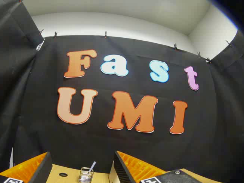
What's the z-distance of the spot at pixel (130, 116) from the camera?
roughly 33.5 in
Measure the straight-line distance from the spot at pixel (62, 110) to the spot at pixel (75, 26).
roughly 46.9 in
Between the spot at pixel (75, 26) and the spot at pixel (18, 36), which is nearer the lens?
the spot at pixel (18, 36)
What distance is the spot at pixel (62, 110) from the camera at?
roughly 30.2 in
From the camera's point of view, is the spot at pixel (147, 138) more than 20 in away?
yep
Between the spot at pixel (106, 56) and the spot at pixel (18, 36), what's the distance?
roughly 29.9 in
